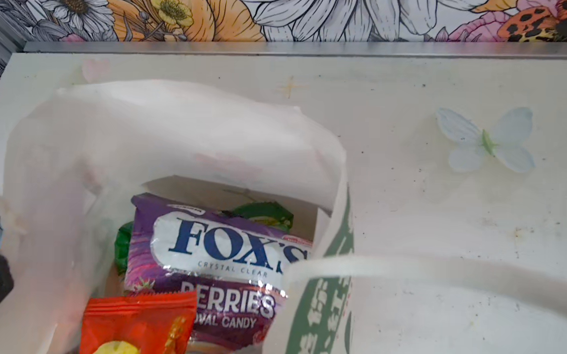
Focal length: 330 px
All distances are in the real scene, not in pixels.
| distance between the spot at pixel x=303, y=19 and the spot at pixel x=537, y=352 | 459 mm |
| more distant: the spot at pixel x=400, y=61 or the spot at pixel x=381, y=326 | The spot at pixel x=400, y=61 |
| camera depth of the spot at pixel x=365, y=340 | 340 mm |
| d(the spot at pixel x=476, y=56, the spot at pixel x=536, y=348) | 329 mm |
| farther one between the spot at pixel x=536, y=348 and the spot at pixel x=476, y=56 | The spot at pixel x=476, y=56 |
